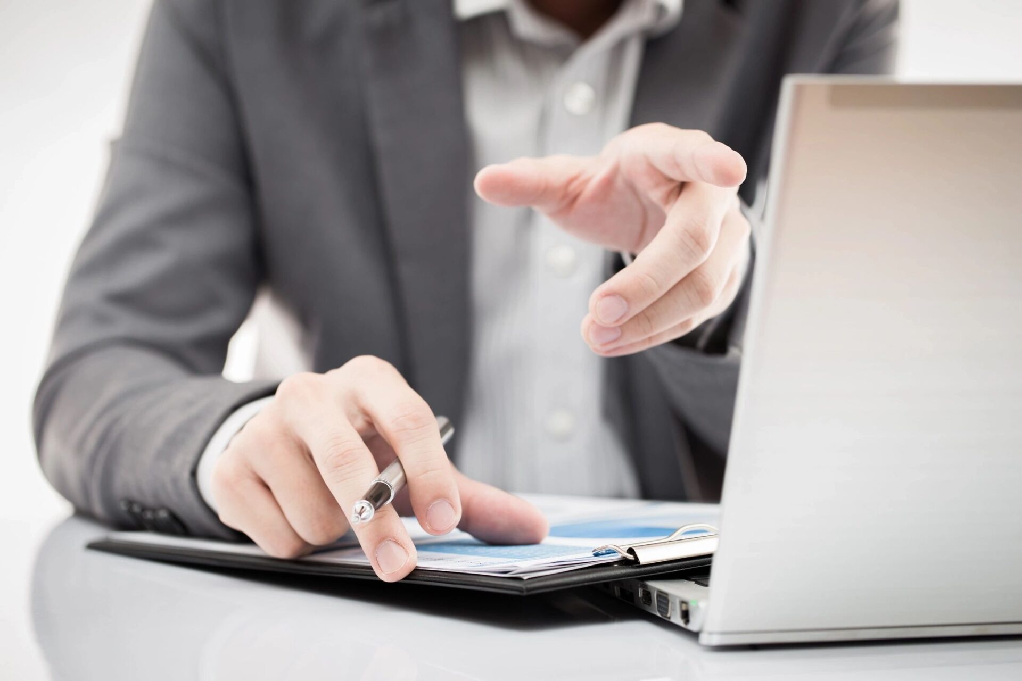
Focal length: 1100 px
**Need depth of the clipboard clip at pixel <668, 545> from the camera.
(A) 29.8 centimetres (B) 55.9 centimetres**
(B) 55.9 centimetres

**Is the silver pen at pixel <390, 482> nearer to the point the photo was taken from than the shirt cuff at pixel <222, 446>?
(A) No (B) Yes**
(B) Yes

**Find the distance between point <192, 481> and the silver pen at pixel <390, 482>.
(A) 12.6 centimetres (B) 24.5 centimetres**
(B) 24.5 centimetres

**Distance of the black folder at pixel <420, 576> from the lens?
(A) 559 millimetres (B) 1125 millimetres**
(A) 559 millimetres

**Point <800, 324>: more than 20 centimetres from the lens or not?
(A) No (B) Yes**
(B) Yes

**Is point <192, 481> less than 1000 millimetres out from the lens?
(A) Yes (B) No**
(A) Yes

